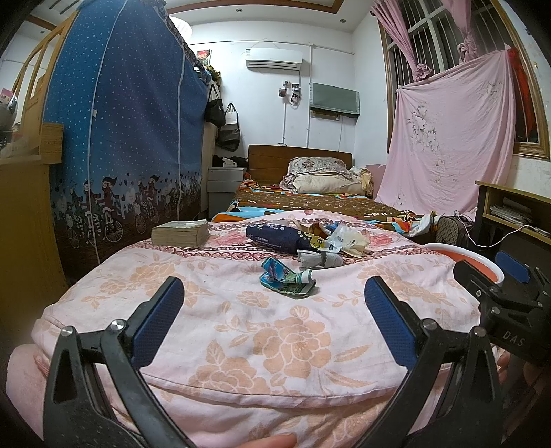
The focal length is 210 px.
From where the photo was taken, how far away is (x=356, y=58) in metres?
2.366

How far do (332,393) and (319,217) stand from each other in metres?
0.435

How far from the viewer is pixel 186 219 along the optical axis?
1567 millimetres

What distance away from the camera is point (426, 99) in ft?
3.995

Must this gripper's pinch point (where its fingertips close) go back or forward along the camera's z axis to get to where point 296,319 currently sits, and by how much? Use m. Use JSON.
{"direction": "forward", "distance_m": 0.042}

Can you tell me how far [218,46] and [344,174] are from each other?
2679mm

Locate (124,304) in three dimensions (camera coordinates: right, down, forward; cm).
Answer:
(-14.6, 8.4, 16.0)

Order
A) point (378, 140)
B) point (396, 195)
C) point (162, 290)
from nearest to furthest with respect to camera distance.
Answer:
point (162, 290) → point (396, 195) → point (378, 140)

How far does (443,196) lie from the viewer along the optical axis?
1160 mm

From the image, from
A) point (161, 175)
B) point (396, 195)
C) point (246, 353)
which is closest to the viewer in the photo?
point (246, 353)

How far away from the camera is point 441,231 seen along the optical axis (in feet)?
2.798

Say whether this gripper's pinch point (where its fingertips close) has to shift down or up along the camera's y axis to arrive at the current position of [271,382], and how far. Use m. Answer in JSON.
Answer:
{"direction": "down", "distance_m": 0.072}

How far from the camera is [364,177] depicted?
2322 millimetres

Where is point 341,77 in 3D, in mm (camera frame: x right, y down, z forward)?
(1048, -2125, 2532)

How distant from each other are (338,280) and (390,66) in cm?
256.5

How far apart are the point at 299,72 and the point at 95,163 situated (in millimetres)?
2918

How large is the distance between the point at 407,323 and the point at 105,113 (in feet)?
3.100

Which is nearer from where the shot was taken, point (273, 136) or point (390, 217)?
point (390, 217)

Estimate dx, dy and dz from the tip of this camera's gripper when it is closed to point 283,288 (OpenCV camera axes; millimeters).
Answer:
(14, 44, 105)

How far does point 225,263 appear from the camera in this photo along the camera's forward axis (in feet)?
0.902

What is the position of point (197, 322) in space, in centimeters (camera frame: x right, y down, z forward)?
(-6.4, 8.9, 15.9)

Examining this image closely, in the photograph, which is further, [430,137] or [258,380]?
[430,137]

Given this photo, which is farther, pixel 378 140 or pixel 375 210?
pixel 378 140

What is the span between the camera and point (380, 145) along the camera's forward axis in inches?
82.50

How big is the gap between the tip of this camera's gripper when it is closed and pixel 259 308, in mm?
85

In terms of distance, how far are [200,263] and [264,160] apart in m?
2.570

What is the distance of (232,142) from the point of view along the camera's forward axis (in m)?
2.655
